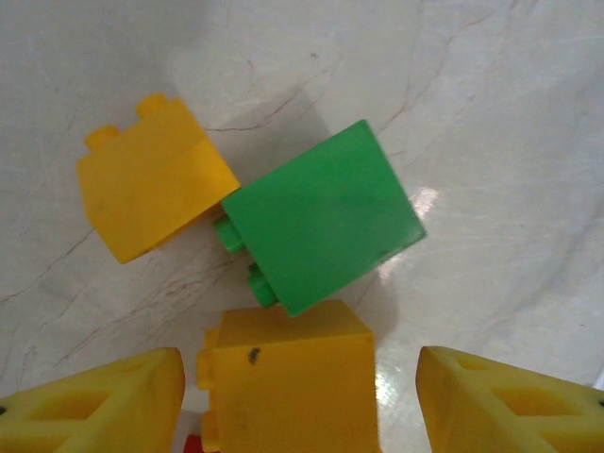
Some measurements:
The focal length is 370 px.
Q: Point to a yellow-orange brick, then give the depth in centimeters. If something is missing from the image, reply "can't see it".
A: (287, 386), 9 cm
Q: Point to a green brick. If something is missing from the image, reply "can't see it".
A: (322, 218)
